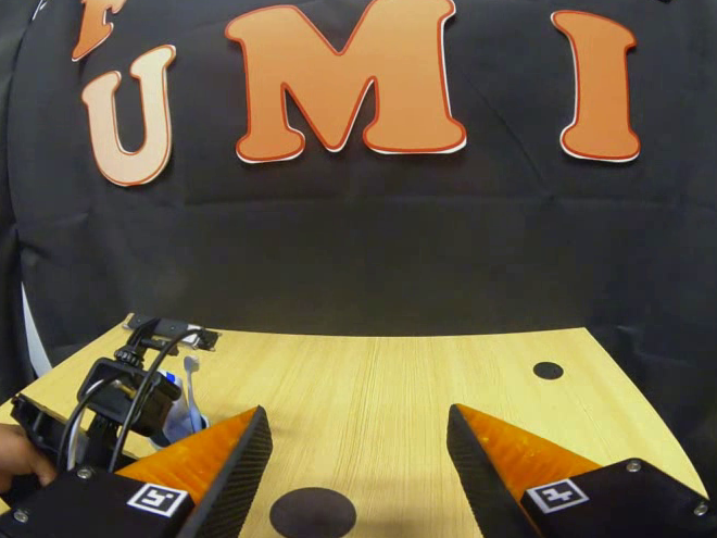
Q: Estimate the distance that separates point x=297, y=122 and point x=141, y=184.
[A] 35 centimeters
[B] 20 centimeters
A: A
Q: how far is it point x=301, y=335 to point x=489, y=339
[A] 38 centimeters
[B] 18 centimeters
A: A
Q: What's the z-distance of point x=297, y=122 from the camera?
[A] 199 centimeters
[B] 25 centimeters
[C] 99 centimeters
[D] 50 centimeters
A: D
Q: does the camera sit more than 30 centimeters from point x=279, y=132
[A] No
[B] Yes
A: B
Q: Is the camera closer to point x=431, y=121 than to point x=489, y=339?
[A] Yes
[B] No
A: A
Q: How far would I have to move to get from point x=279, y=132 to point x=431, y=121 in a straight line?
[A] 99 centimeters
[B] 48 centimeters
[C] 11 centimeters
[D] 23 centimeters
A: D
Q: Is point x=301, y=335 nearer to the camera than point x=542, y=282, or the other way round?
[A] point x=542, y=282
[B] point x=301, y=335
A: A
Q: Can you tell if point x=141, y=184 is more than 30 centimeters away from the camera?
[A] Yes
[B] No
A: A
